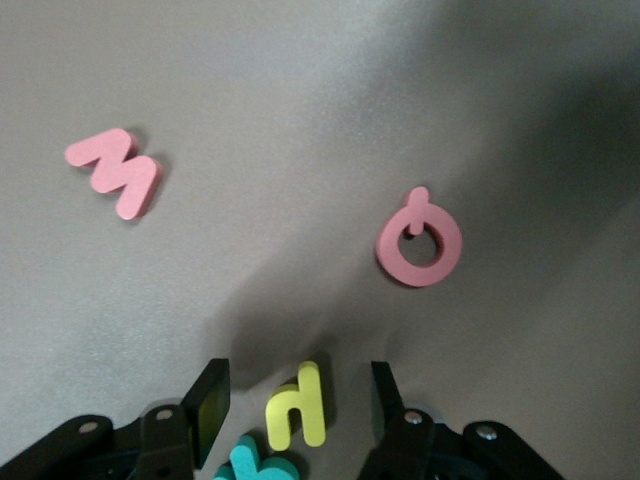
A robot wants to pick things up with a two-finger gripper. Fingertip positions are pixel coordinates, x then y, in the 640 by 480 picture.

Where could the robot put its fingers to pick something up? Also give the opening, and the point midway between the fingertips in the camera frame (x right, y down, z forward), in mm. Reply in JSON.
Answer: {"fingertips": [[59, 228], [190, 108]], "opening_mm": 71, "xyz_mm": [-79, -30, 152]}

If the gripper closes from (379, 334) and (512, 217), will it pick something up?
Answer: No

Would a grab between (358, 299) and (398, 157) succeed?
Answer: No

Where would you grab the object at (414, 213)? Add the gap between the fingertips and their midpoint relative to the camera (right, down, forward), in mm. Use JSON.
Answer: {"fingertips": [[399, 308], [434, 165]], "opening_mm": 59, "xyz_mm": [38, -3, 157]}

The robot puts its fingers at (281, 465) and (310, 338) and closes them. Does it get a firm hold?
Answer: No

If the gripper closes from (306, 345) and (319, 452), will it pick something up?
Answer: Yes

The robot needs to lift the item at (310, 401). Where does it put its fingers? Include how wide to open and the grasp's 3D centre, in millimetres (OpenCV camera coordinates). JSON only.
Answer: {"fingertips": [[266, 337], [331, 471]], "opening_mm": 64, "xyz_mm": [-10, 67, 161]}

